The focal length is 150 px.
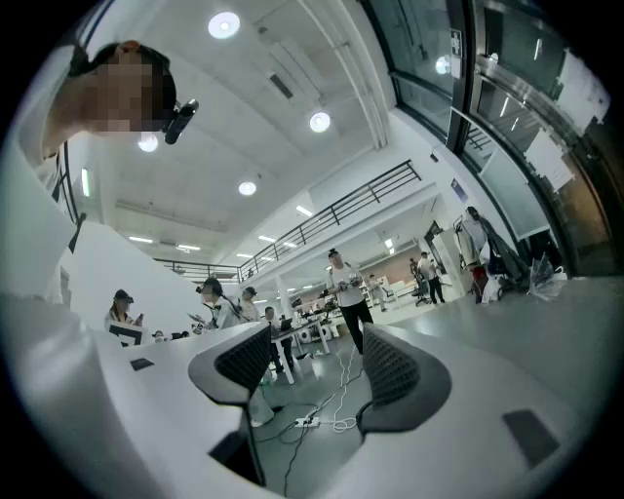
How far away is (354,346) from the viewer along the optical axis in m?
2.757

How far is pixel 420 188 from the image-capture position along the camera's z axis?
3124mm

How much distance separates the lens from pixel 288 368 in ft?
6.412

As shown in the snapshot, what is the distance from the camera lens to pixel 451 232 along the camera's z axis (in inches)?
120.17

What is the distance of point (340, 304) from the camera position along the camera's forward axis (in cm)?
222.9

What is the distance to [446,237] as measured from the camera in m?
3.152

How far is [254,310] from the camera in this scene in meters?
2.903
